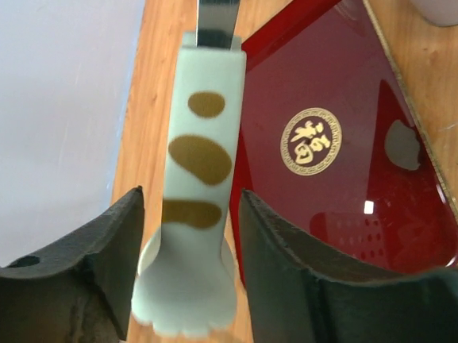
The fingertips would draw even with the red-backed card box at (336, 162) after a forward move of 7.7 centimetres.
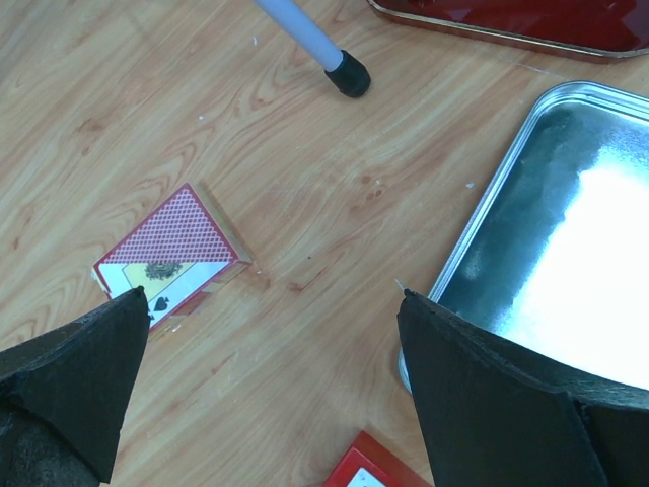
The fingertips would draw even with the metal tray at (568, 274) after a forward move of 4.9 centimetres.
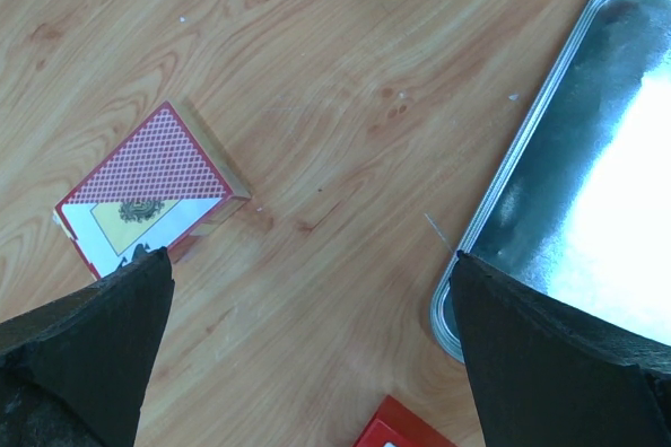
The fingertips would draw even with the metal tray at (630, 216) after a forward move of 4.5 centimetres.
